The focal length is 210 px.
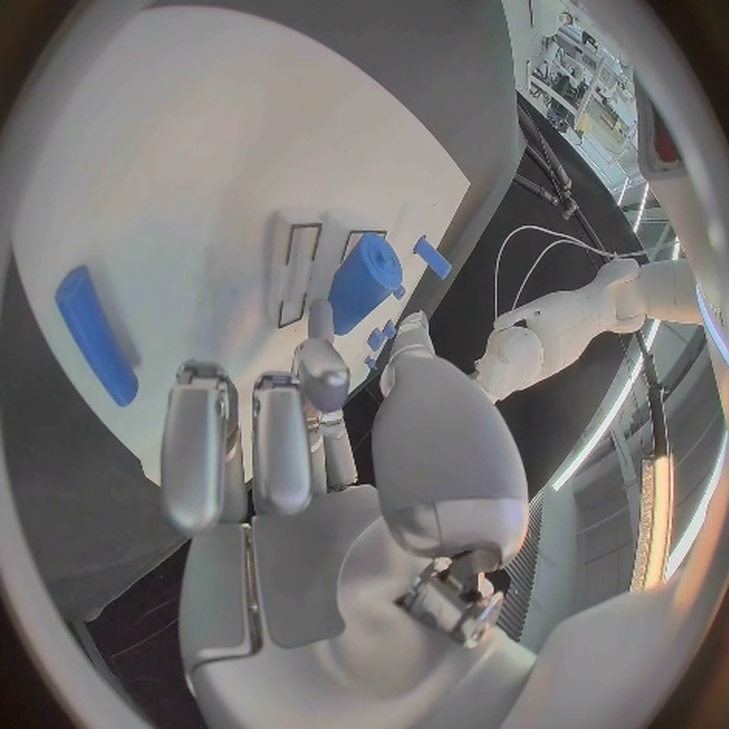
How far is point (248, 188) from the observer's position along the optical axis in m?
0.066

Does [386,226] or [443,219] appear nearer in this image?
[386,226]

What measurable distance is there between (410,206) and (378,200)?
5.1 centimetres

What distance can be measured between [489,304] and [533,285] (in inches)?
6.47

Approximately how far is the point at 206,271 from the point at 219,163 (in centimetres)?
3.8

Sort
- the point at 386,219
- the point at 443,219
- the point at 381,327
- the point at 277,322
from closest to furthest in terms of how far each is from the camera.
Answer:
the point at 277,322 → the point at 386,219 → the point at 443,219 → the point at 381,327

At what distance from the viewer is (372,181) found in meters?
0.115

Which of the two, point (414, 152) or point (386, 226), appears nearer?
point (414, 152)

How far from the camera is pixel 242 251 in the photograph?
0.082 m

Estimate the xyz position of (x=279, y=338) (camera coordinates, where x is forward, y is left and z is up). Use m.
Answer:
(0.145, 0.062, 0.015)

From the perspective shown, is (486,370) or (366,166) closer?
(366,166)

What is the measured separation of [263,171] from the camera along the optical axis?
0.066m

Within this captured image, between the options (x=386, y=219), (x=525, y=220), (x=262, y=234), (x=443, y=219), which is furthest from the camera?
(x=525, y=220)

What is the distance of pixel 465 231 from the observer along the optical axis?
367mm

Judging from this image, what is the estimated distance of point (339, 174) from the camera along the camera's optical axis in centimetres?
9.5

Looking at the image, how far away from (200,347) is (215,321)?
1.5 centimetres

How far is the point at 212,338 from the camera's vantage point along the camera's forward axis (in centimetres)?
9.6

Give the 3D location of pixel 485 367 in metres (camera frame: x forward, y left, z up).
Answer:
(0.323, -0.207, -0.004)

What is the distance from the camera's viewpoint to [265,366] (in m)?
0.151

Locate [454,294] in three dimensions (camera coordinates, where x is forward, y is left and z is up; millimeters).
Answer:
(726, -338, 209)

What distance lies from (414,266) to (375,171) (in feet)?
0.527

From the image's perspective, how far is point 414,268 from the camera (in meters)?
0.265

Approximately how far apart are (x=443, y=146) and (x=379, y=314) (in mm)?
175
